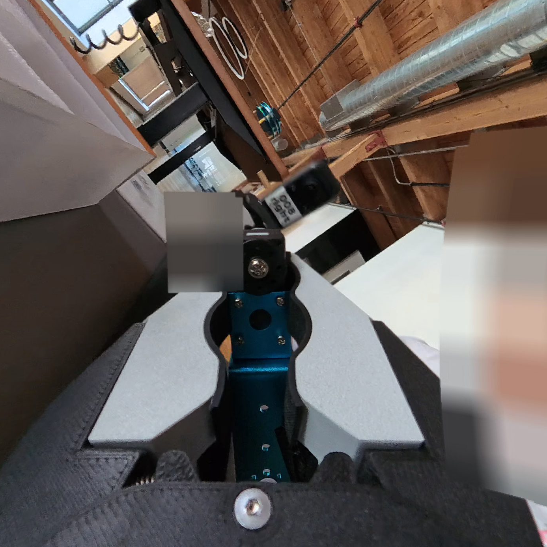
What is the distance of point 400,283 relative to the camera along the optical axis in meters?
3.863

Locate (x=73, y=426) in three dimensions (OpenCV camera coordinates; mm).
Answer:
(-42, 32, 64)

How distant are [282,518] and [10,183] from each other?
0.194 meters

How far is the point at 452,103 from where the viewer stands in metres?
2.985

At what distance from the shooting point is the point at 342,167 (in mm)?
4216

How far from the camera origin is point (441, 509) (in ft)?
0.172

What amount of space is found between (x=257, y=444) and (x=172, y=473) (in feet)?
0.193

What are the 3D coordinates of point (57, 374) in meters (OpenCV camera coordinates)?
(-0.109, 0.051, 0.154)

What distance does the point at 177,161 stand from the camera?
1.936 meters

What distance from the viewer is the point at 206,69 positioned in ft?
3.362

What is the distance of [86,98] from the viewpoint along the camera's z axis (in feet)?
1.034

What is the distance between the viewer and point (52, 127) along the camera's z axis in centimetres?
14.4

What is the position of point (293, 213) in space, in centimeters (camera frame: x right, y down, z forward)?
(2.2, -6.7, 36.2)

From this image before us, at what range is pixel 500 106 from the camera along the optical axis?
2479 millimetres
